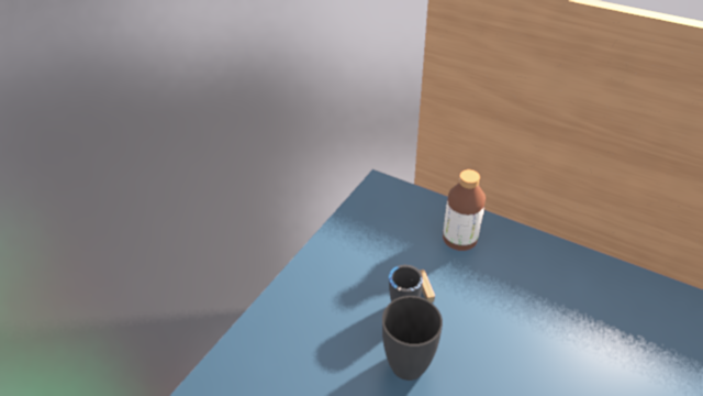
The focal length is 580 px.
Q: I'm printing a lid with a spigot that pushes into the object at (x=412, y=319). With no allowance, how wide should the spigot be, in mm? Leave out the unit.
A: 74
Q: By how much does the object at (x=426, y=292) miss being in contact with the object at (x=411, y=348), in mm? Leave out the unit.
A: 83
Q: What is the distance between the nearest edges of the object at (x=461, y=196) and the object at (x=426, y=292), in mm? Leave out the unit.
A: 79
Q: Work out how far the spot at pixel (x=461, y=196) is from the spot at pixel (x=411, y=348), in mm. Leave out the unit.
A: 289
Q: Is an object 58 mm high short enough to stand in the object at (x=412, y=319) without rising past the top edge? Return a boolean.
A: True
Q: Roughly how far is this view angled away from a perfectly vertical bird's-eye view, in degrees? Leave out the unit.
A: 48
